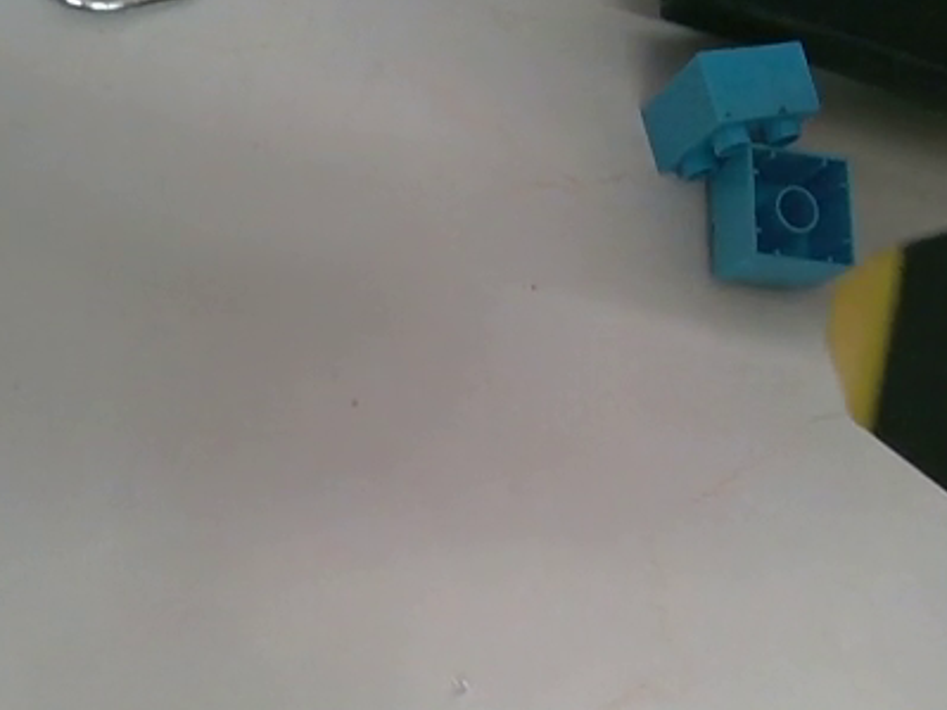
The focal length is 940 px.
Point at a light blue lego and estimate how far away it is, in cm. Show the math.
Pixel: (753, 93)
Opposite edges: (648, 135), (810, 73)
Span in the image = sqrt((810 - 648)**2 + (135 - 73)**2) = 173 px
True span ~ 4.4 cm
Distance = focal length * true span / span in the image = 940 * 4.4 / 173 = 23.9 cm
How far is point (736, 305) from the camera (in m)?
0.26
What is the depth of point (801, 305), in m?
0.27
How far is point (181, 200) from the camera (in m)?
0.22
